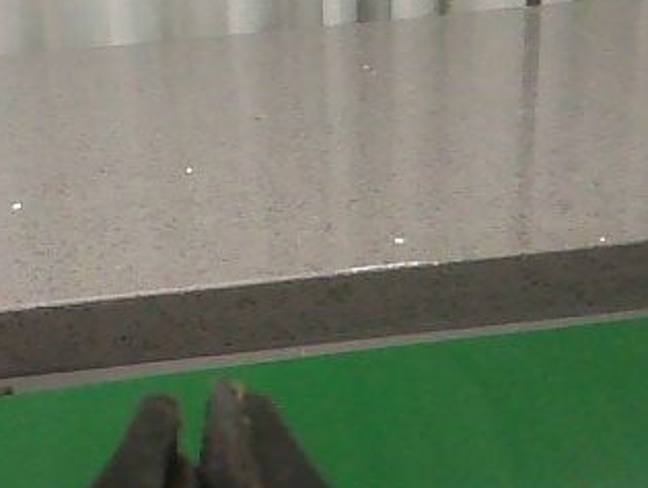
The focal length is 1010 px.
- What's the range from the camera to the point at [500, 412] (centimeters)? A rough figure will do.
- Estimated at 47 centimeters.
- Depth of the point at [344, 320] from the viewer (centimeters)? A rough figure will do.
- I'd say 57 centimeters.
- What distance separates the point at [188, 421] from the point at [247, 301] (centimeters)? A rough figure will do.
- Around 10 centimeters.
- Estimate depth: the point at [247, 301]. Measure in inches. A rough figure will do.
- Estimated at 22 inches.
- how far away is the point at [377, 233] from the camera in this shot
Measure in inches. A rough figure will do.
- It's about 24 inches away.
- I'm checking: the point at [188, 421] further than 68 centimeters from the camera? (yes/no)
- no
